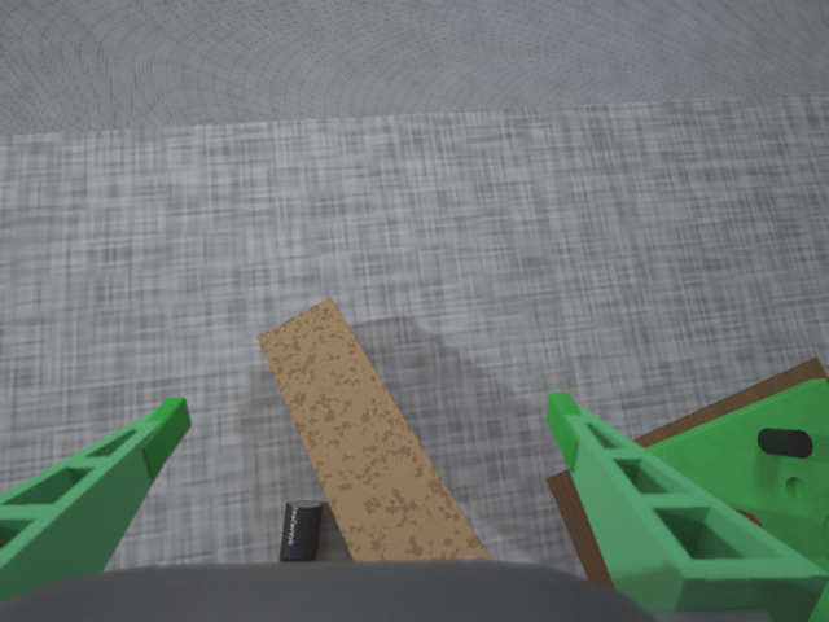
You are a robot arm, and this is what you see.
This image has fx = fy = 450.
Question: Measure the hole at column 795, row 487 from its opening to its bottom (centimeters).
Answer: 0.6

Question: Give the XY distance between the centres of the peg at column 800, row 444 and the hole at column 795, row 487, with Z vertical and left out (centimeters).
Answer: 3.2

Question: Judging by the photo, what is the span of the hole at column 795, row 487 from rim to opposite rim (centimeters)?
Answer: 1.4

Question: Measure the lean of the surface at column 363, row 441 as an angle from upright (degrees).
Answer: 62

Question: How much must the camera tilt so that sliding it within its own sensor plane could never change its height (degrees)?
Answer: 13

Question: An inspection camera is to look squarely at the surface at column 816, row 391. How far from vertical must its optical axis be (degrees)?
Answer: 1

